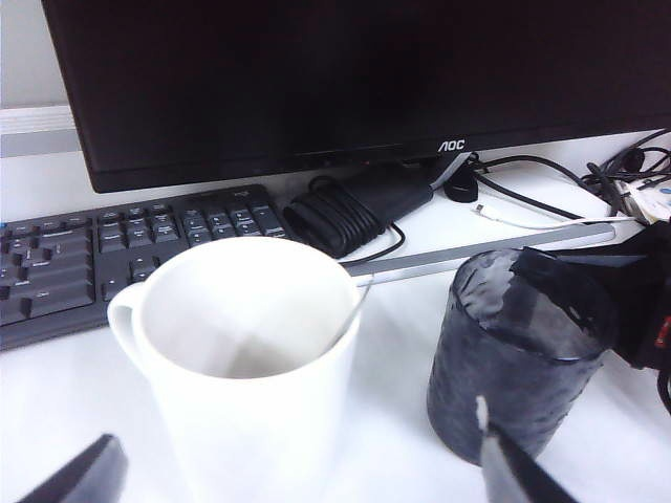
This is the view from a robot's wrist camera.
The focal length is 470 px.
The direct distance between the keyboard seen at (127, 246) and the black cup seen at (514, 362) works out to 29.6cm.
Taking the white cup seen at (246, 362) as the reference, the keyboard seen at (127, 246) is farther away by 12.7cm.
In camera coordinates, point (30, 370) has a depth of 29.7cm.
Point (339, 64) appears at a camera distance of 32.2cm.
The black cup seen at (514, 362) appears at a camera distance of 20.2cm.
Point (618, 365) is at a depth of 33.3cm.
The camera is separated from point (479, 40) by 34.8cm.
